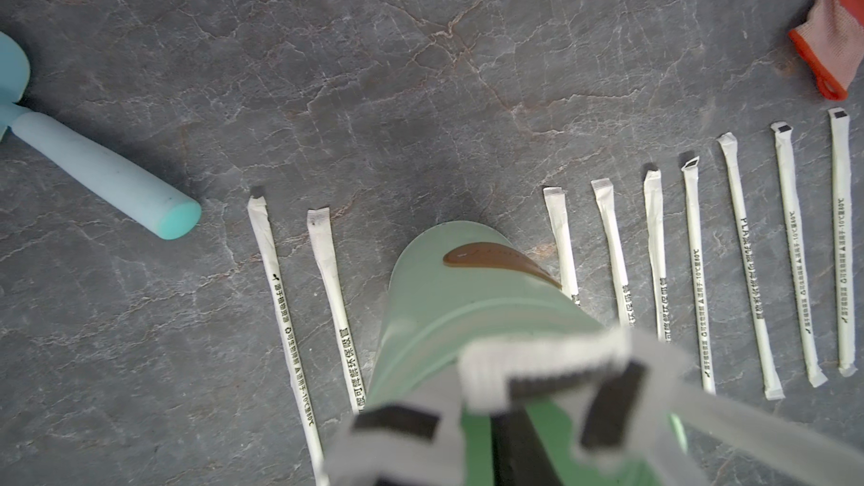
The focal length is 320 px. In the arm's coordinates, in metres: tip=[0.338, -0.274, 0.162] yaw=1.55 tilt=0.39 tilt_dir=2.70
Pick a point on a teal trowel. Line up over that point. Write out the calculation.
Teal trowel: at (166, 212)
Going straight down, the gripper lands at: (429, 261)
Offset right in the image ~ -0.148 m
Offset up in the image ~ 0.041 m
Image right, in the arm's axes = (cos(yaw), sin(yaw)) = (cos(1.55), sin(1.55)) = (0.021, 1.000)
Image up, in the arm's axes = (-sin(yaw), cos(yaw)) = (-1.000, 0.021)
Move = offset right * image right + offset up * image up = -0.148 * (0.021, 1.000) + 0.041 * (-1.000, 0.021) = (-0.044, -0.147) m
New position = tip + move = (0.338, -0.274) + (-0.044, -0.147) = (0.294, -0.421) m
Length of the move = sqrt((-0.044)**2 + (-0.147)**2) = 0.153 m
Lined up before moving (within 0.02 m)? 0.153 >= 0.02, so no
